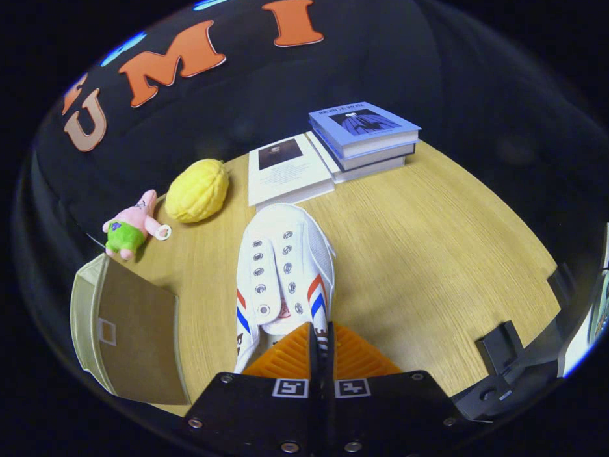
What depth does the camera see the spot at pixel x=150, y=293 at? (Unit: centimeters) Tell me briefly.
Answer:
26.9 centimetres or so.
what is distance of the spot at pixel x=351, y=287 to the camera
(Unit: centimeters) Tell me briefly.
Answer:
Estimated at 26.9 centimetres.
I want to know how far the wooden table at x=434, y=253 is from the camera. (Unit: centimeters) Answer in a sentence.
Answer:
Its depth is about 26.4 centimetres.
